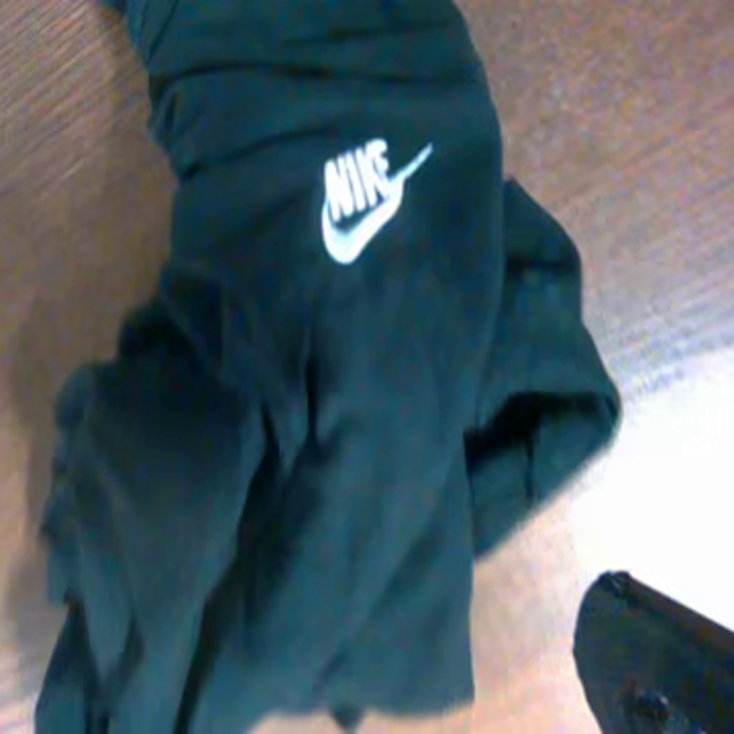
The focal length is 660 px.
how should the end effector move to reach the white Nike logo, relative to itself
Right 0.8 inches, then up 1.7 inches, then forward 4.0 inches.

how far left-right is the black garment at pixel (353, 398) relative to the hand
Right 0.8 inches.

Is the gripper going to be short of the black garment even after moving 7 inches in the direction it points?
No.

